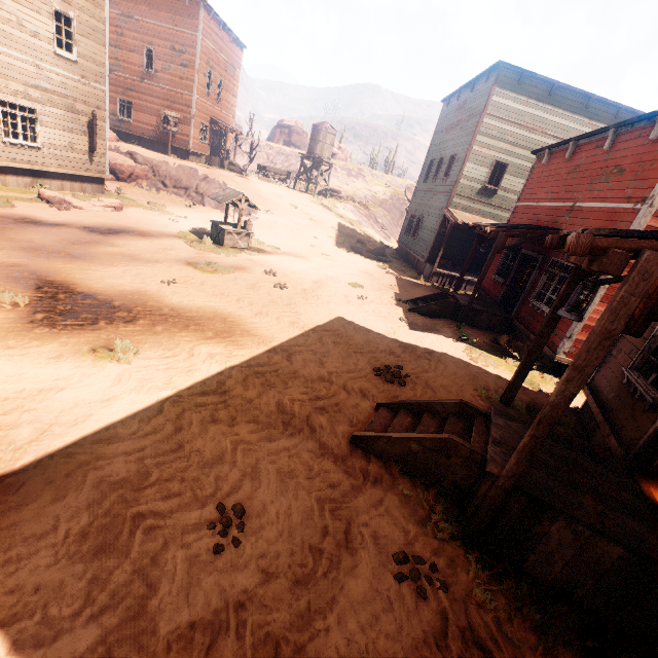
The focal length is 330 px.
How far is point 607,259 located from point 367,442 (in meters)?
3.66

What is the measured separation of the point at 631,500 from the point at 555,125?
799 inches

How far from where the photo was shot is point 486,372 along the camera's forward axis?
8477mm

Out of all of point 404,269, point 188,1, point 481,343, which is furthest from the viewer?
point 188,1

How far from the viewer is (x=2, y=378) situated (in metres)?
4.52

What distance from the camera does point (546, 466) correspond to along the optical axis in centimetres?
421

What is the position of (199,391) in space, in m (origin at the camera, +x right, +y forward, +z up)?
(-2.10, 5.35, -1.01)

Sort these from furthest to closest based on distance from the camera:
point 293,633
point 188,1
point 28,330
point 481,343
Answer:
point 188,1
point 481,343
point 28,330
point 293,633

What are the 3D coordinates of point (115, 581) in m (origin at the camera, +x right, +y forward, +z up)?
(-1.83, 2.82, -2.16)

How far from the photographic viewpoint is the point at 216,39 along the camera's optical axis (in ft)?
90.1

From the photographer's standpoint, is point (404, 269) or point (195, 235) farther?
point (404, 269)

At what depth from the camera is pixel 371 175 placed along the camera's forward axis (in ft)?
163

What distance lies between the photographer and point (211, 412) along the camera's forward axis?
4961mm

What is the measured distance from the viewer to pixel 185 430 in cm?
453

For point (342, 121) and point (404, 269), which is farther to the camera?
point (342, 121)

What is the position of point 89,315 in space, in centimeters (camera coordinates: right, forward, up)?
(-475, 654, 28)

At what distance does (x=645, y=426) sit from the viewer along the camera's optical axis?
4.89 m

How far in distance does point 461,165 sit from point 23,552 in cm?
2143

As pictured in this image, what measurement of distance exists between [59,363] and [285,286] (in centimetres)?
707

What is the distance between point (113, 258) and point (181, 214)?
1018 cm

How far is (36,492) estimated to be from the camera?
3.31 m

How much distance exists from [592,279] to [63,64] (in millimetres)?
21191

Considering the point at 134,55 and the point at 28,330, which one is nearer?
the point at 28,330
